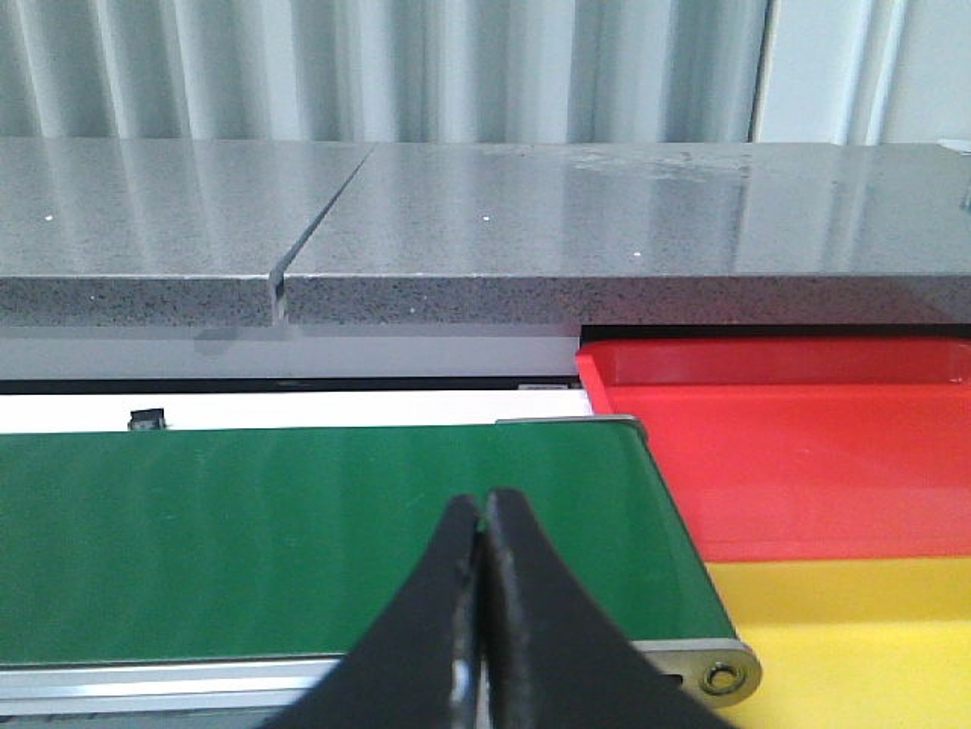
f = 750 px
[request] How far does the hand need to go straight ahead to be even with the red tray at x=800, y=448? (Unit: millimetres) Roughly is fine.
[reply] 340 mm.
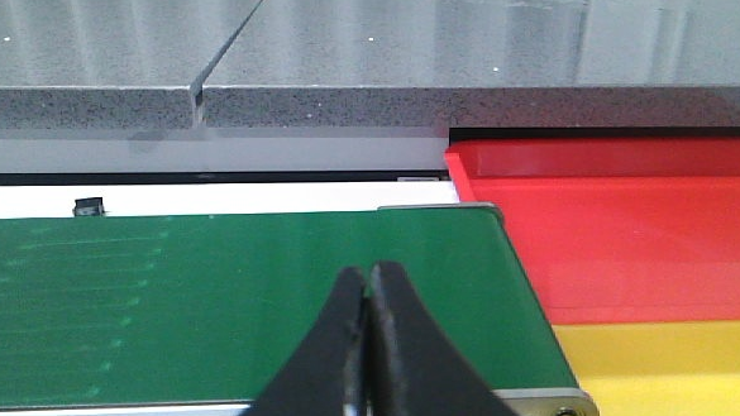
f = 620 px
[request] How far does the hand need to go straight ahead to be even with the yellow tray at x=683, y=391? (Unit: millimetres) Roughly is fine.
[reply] 177 mm.
